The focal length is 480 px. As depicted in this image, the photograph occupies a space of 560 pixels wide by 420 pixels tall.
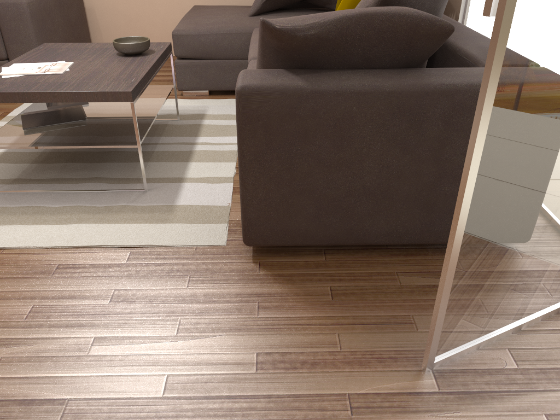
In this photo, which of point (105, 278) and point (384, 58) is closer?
point (384, 58)

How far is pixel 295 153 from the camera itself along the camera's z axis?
6.08ft

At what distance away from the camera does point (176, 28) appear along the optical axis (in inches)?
151

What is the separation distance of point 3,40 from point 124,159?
1.85m

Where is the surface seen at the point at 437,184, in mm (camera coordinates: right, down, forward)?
(628, -103, 1931)

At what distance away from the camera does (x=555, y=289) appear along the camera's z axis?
68.1 inches

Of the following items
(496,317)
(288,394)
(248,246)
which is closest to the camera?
(288,394)

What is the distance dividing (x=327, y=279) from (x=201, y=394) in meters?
0.71

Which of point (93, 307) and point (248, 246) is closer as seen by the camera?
point (93, 307)

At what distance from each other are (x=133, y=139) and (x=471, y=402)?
6.54 feet

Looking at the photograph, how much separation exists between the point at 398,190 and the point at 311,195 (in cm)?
35

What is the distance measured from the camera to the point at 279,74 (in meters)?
1.85

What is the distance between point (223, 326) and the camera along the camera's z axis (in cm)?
175

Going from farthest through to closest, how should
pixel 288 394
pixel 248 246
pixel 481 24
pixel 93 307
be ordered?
pixel 481 24 → pixel 248 246 → pixel 93 307 → pixel 288 394

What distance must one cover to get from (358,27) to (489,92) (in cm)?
79

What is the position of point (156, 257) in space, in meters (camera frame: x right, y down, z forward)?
(-0.54, 0.21, 2.11)

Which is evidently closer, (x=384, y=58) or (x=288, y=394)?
(x=288, y=394)

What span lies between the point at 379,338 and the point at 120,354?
891mm

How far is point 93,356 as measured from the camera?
163cm

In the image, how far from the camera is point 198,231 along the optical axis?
2.29m

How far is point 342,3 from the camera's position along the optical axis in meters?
2.80

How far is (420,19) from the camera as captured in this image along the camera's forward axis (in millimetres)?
1740

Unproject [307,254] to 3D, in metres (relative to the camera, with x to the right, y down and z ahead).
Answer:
(0.12, 0.20, 2.13)
